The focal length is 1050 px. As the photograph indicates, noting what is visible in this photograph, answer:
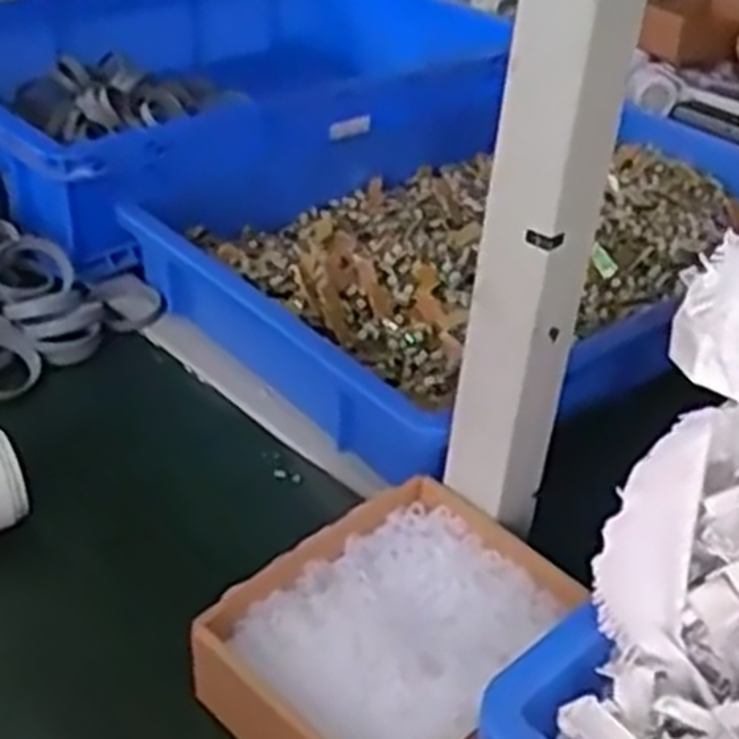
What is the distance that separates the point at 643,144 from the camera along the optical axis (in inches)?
40.83

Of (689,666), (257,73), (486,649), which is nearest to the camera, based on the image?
(689,666)

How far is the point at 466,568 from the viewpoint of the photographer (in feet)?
1.873

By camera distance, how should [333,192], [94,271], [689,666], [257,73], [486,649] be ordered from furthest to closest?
[257,73]
[333,192]
[94,271]
[486,649]
[689,666]

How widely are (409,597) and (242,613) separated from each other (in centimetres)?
8.9

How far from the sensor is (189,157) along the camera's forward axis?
84.6cm

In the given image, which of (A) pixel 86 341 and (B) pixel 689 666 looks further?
(A) pixel 86 341

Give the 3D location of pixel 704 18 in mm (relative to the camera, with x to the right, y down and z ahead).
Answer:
(466, -488, 1427)

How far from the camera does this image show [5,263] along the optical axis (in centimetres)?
80.4

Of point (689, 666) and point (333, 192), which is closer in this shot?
point (689, 666)

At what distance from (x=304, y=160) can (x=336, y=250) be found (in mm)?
125

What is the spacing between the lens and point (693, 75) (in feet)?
4.490

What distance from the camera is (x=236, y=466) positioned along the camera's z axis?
2.286 feet

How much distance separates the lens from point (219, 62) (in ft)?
4.016

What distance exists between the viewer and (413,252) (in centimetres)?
85.8

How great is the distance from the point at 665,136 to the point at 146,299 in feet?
1.792

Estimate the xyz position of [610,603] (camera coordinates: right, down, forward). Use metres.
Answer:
(0.108, 0.104, 0.472)

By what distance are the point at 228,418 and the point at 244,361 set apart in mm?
48

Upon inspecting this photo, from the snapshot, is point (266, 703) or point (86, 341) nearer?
point (266, 703)

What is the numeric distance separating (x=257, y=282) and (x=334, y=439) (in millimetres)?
154

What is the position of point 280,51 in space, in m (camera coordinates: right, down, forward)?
(-0.104, -0.373, 1.214)

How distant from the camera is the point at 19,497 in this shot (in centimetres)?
61.0

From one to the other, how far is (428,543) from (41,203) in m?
0.456
